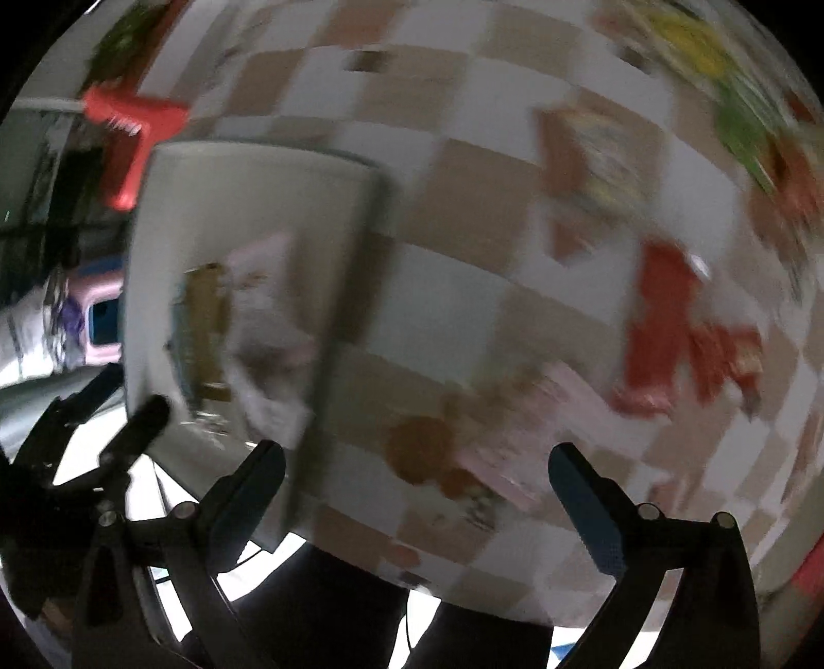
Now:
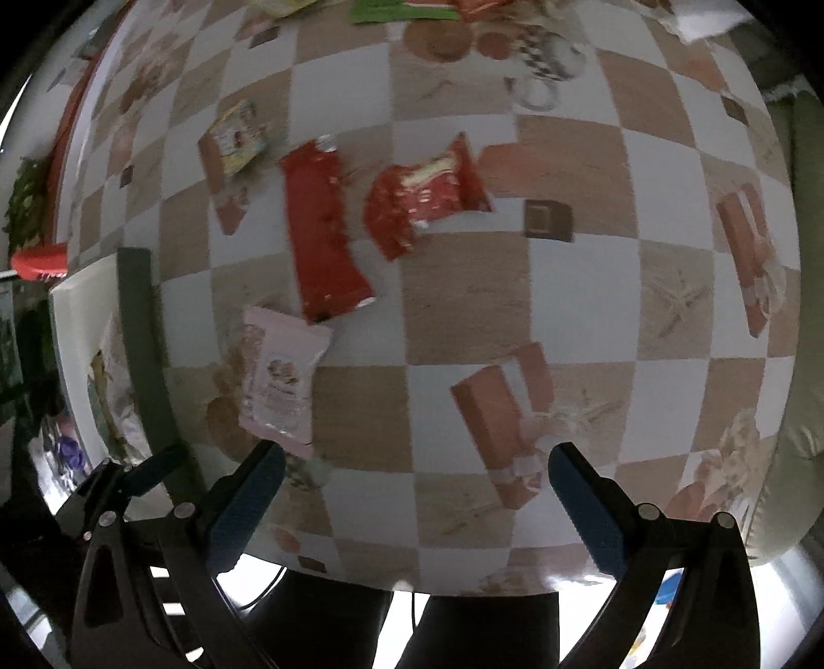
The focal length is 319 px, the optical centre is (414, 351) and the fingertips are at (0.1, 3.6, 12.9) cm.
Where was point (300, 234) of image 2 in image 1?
[654, 333]
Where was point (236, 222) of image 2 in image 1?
[568, 252]
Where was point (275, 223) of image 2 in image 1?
[615, 291]
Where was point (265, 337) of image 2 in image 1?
[566, 404]
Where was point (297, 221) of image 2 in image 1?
[653, 318]
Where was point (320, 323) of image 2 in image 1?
[618, 413]
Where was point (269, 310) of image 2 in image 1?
[581, 378]
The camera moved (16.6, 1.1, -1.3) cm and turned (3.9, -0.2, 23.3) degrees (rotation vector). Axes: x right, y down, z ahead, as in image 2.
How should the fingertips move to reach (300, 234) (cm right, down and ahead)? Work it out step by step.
Same point in image 1: (654, 333)
Lens distortion: too large to triangulate
Estimated depth: about 14.3 cm
Right of the camera: about -5.7 cm
Down from the camera: about -5.8 cm
From the fingertips = (right, down, depth) - fingertips = (-5.7, -5.8, 14.3) - (0.1, 3.6, 12.9) = (-5.8, -9.4, 1.4) cm
Is that point where the fingertips would close? no
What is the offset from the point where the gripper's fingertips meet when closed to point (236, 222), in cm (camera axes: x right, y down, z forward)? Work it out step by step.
Same point in image 1: (568, 252)
Lens distortion: too large to triangulate
Estimated depth: about 16.2 cm
Right of the camera: about -10.9 cm
Down from the camera: about -8.0 cm
From the fingertips = (right, down, depth) - fingertips = (-10.9, -8.0, 16.2) - (0.1, 3.6, 12.9) = (-11.0, -11.6, 3.3) cm
Is that point where the fingertips would close? no
